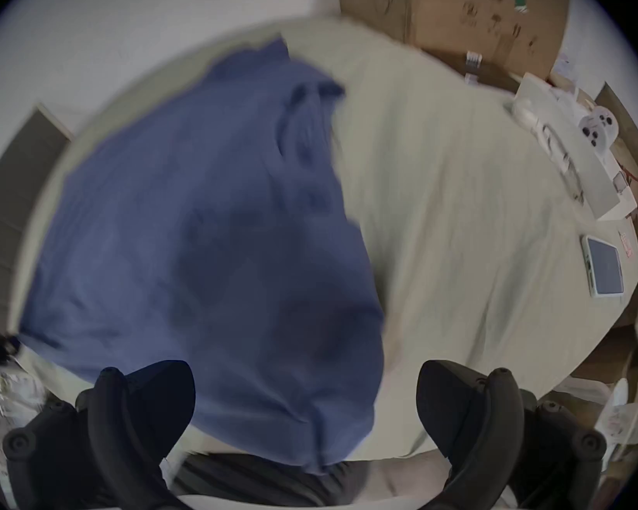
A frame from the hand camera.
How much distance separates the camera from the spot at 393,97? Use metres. 0.212 metres
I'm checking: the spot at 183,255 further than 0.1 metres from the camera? yes
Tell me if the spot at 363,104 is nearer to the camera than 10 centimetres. no
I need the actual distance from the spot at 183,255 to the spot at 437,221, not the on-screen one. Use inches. 9.2 inches
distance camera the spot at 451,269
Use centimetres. 13.7 centimetres
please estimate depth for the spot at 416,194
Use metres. 0.160 metres
